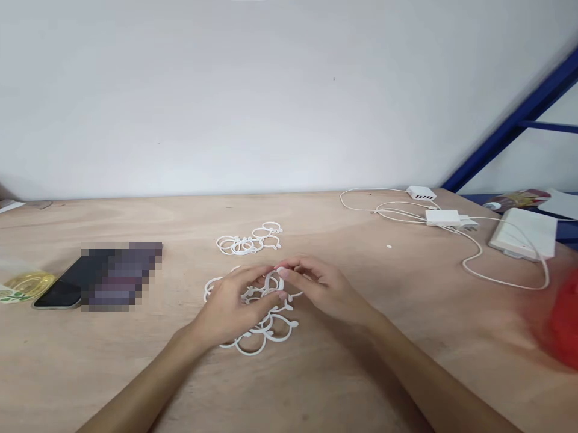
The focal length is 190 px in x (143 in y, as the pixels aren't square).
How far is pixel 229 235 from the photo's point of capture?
420mm

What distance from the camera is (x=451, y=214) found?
534 mm

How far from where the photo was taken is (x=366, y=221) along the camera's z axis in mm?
542

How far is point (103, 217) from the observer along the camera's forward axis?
16.81 inches

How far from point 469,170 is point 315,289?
2.483ft

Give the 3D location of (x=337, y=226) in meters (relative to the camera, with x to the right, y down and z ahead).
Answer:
(0.115, 0.032, 0.505)

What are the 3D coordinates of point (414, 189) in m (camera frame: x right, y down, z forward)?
(0.384, -0.115, 0.689)

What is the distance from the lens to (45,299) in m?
0.238

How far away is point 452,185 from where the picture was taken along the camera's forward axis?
0.759 meters

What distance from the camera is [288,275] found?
252 millimetres

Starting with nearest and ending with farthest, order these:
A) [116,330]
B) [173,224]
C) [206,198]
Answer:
[116,330] → [173,224] → [206,198]

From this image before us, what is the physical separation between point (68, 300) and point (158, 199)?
406mm

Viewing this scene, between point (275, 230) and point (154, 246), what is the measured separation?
280mm

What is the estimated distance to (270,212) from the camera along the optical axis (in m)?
0.525

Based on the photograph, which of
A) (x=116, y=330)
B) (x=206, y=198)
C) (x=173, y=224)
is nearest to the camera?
(x=116, y=330)

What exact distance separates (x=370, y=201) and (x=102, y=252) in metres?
0.707

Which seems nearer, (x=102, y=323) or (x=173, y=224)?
(x=102, y=323)

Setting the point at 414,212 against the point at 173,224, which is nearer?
the point at 173,224

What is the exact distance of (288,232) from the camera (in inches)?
18.03

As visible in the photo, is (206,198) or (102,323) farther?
(206,198)

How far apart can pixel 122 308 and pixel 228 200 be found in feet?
1.347

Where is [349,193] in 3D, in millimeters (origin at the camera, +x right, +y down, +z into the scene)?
(189, -98, 662)

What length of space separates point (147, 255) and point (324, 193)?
54.7 cm
